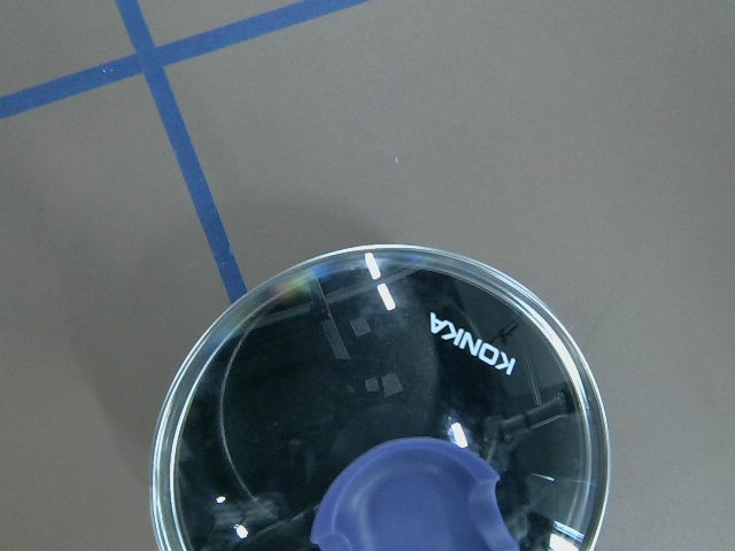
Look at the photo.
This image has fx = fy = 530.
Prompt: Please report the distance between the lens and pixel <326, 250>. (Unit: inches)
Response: 11.1

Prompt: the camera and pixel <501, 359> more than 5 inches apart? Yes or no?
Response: yes

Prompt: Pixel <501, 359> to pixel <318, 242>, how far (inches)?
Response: 4.4

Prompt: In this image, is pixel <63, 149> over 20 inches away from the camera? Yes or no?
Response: no

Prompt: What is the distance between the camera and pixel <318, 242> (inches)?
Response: 11.0

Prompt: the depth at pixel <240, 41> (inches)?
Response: 10.7

